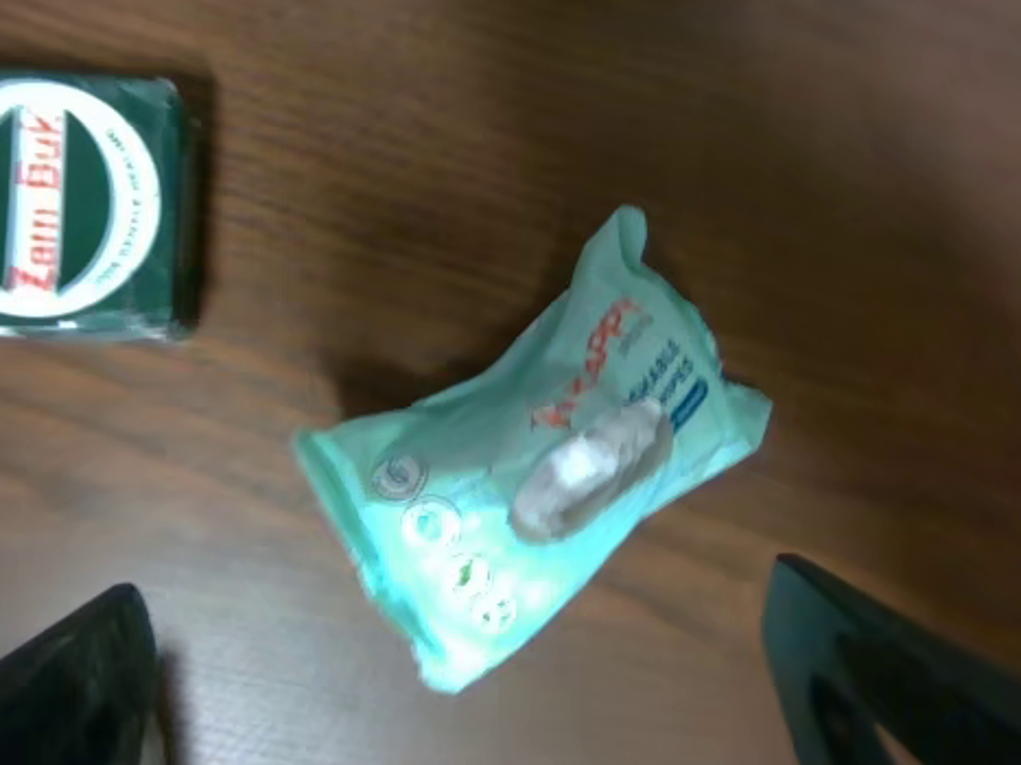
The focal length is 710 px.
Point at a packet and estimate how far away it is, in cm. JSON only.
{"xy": [486, 488], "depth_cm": 16.6}
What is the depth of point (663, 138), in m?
0.213
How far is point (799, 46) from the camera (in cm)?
21.9
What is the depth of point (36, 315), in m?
0.165
